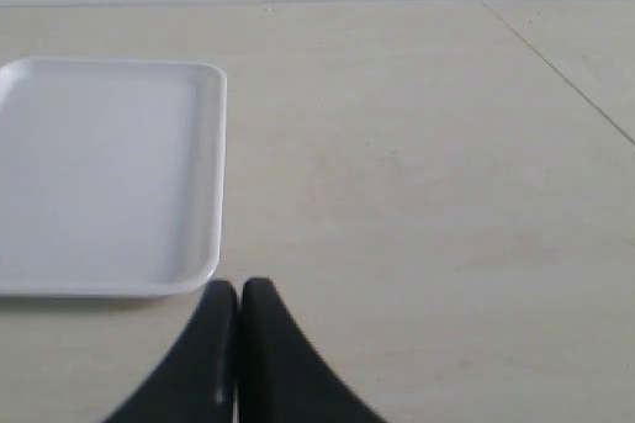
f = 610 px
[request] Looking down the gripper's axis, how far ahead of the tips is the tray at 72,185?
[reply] Approximately 27.6 centimeters.
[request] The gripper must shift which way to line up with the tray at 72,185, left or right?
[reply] Left.
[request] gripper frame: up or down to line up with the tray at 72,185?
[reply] Down.
